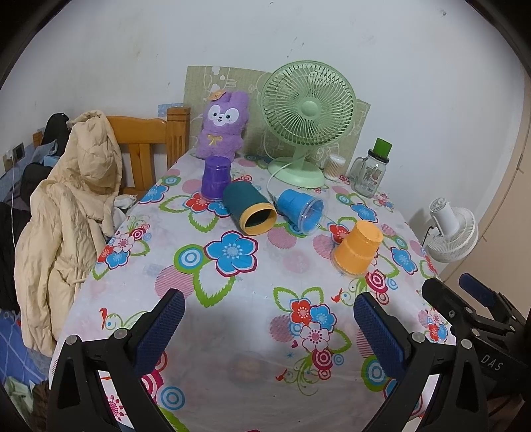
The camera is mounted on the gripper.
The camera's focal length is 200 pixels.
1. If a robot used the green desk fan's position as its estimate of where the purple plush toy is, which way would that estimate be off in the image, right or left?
right
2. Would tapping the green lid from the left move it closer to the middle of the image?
no
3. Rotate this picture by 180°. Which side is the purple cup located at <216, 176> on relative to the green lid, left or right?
right
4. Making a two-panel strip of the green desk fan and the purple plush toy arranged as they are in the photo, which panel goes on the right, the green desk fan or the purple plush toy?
the green desk fan
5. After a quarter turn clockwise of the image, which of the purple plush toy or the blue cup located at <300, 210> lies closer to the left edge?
the blue cup
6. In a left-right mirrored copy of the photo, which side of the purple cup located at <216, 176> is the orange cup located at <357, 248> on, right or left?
left
